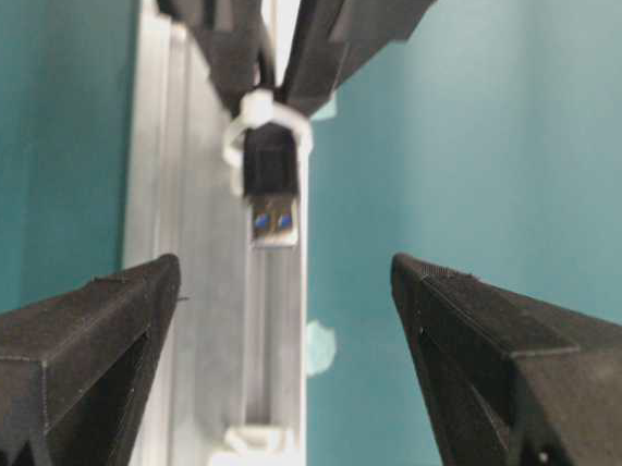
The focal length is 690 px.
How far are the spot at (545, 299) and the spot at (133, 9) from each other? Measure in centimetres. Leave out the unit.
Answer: 19.0
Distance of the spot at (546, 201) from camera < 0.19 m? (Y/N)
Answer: N
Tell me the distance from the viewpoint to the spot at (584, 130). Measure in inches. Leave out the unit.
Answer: 10.4
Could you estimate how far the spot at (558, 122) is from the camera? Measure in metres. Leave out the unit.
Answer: 0.264
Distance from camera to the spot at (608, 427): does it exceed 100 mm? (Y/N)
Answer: N
